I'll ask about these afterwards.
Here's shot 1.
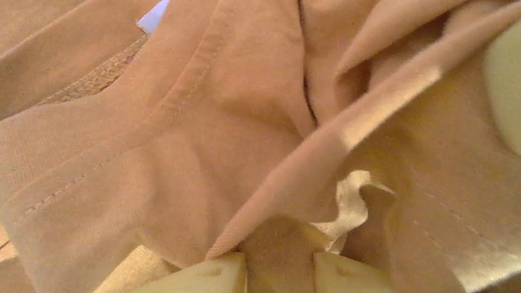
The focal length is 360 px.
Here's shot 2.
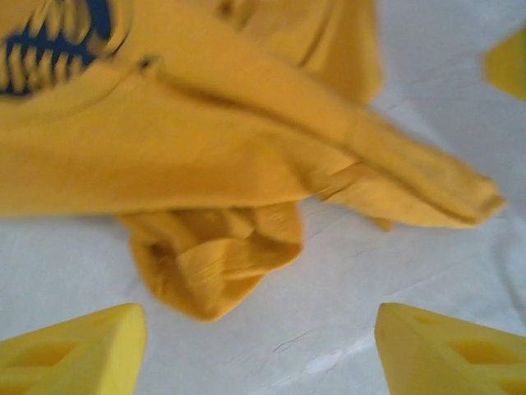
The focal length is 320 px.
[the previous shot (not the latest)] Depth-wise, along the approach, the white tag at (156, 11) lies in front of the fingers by 6 cm.
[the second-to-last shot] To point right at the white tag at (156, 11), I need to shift 4 cm to the left and 6 cm up.
